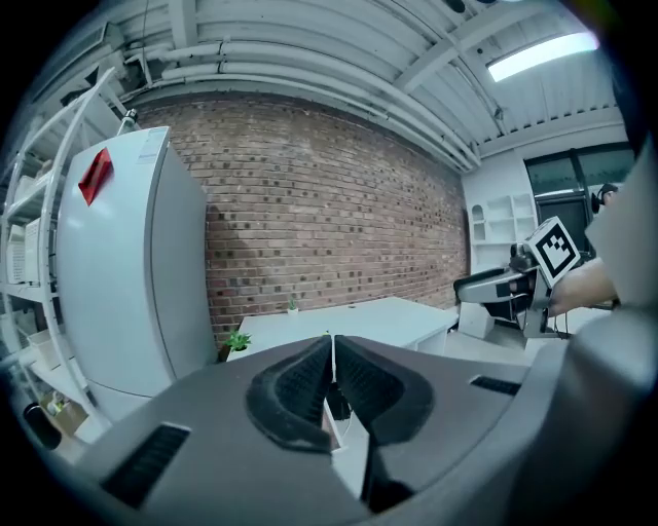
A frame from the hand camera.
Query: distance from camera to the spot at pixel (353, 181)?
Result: Roughly 1162 millimetres.
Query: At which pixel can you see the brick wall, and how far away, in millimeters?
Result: (329, 207), 1088 millimetres
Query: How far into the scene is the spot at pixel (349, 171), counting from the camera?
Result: Roughly 1146 millimetres.
